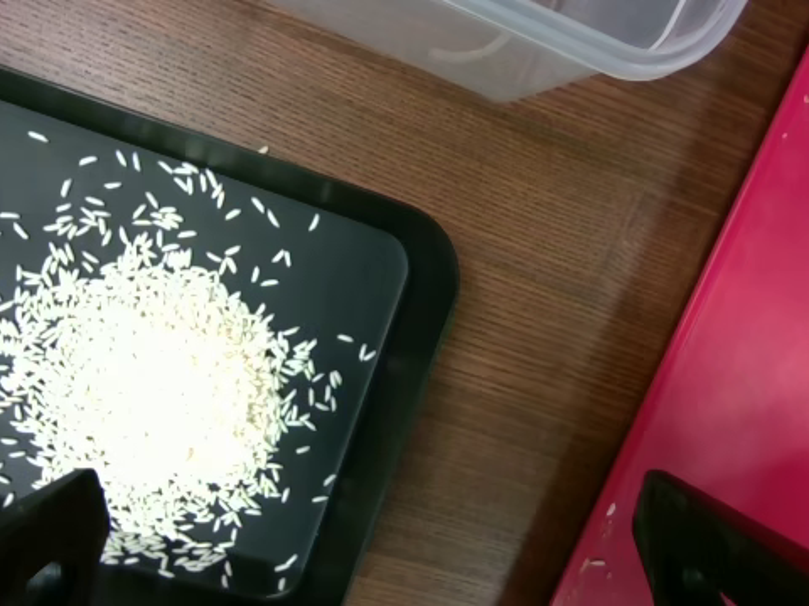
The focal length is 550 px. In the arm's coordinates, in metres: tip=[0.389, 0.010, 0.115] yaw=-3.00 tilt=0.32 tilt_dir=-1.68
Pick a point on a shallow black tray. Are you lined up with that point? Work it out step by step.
Shallow black tray: at (420, 303)
Spot straight below the gripper: (347, 343)
Offset right in the image: about 0.029 m
Offset up in the image: about 0.016 m
Image right, in the arm's axes = (cos(yaw), sin(yaw)) = (cos(-3.00), sin(-3.00)) = (-0.990, -0.141)
Image up, in the arm's axes = (-sin(yaw), cos(yaw)) = (0.141, -0.990)
Move = offset right * image right + offset up * image up = 0.029 * (-0.990, -0.141) + 0.016 * (0.141, -0.990) = (-0.026, -0.020) m
Target = tip + move = (0.389, 0.010) + (-0.026, -0.020) = (0.363, -0.010) m
Length of the move = sqrt((-0.026)^2 + (-0.020)^2) = 0.033 m
Lined up (within 0.02 m)? 0.033 >= 0.02, so no
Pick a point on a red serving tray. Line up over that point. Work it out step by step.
Red serving tray: at (776, 414)
Spot straight below the gripper: (347, 343)
Offset right in the image: about 0.192 m
Offset up in the image: about -0.035 m
Image right, in the arm's axes = (cos(yaw), sin(yaw)) = (cos(-3.00), sin(-3.00)) = (-0.990, -0.141)
Image up, in the arm's axes = (-sin(yaw), cos(yaw)) = (0.141, -0.990)
Move = offset right * image right + offset up * image up = 0.192 * (-0.990, -0.141) + (-0.035) * (0.141, -0.990) = (-0.195, 0.008) m
Target = tip + move = (0.389, 0.010) + (-0.195, 0.008) = (0.194, 0.018) m
Length of the move = sqrt((-0.195)^2 + 0.008^2) = 0.195 m
Lined up already (within 0.02 m)? 0.195 >= 0.02, so no
